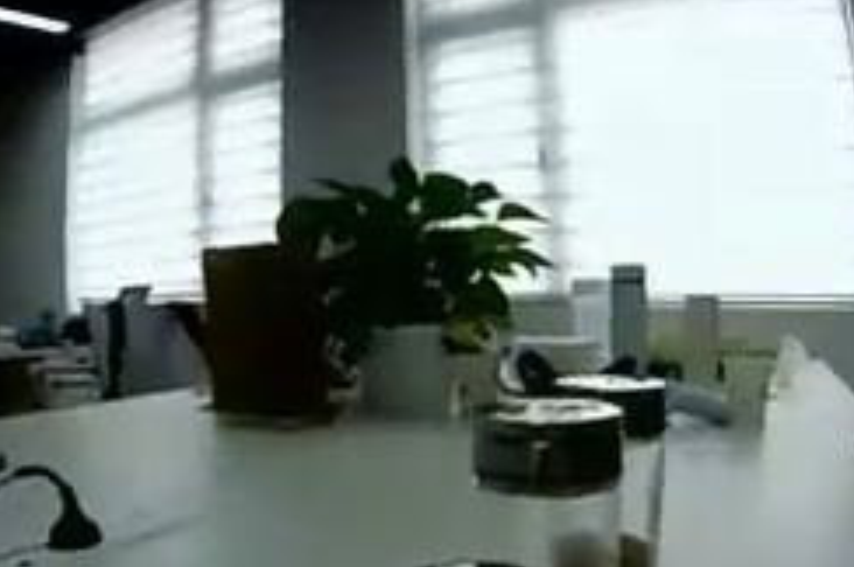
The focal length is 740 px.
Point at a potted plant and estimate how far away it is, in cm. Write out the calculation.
Location: (418, 260)
Edges: (294, 202), (488, 334)
Size in pixels = √((488 − 294)² + (334 − 202)²) = 235 px
True size ≈ 33.3 cm
Distance = focal length × true size / size in pixels = 740 × 33.3 / 235 = 104.9 cm
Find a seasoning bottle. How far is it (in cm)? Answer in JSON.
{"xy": [544, 453], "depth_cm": 23.3}
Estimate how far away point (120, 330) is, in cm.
186.7
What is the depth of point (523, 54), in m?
2.462
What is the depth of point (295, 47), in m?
2.949
